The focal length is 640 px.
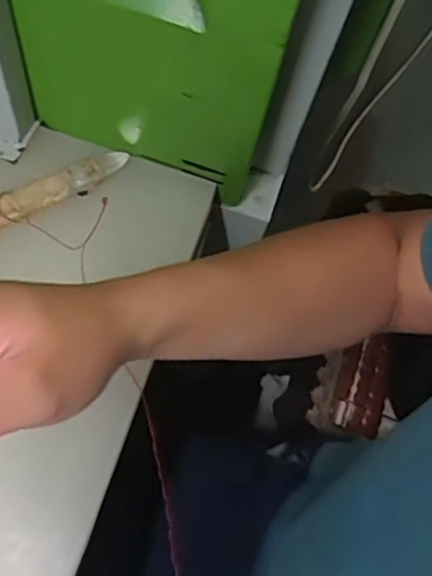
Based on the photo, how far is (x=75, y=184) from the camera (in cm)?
53.0

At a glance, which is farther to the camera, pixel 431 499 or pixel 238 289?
pixel 238 289

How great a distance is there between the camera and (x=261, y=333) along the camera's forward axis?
0.406m

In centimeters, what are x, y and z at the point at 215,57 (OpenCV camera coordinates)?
(0.0, -15.6, 42.2)

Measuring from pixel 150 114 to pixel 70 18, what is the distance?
0.102 m

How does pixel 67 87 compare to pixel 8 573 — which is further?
pixel 67 87

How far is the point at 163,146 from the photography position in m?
0.538

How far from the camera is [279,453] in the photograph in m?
0.615

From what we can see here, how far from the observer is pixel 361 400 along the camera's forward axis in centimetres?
73.6

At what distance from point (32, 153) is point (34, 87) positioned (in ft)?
0.191

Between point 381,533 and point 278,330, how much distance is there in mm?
130

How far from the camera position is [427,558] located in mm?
308

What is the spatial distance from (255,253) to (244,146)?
14.9 centimetres

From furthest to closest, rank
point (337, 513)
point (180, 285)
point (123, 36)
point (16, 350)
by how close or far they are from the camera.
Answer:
1. point (123, 36)
2. point (337, 513)
3. point (180, 285)
4. point (16, 350)

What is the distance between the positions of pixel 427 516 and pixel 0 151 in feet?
1.411

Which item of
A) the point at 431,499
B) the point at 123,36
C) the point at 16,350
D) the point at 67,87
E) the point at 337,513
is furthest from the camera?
the point at 67,87

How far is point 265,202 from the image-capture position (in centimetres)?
59.0

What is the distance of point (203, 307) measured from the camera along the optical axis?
349 mm

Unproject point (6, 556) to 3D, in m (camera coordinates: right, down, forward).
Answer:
(-0.139, 0.176, 0.428)

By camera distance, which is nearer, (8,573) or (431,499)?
(431,499)

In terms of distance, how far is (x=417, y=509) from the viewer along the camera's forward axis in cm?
32.3

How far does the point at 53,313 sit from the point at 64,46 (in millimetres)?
271

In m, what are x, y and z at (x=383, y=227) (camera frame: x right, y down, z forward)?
(0.111, -0.041, 0.431)
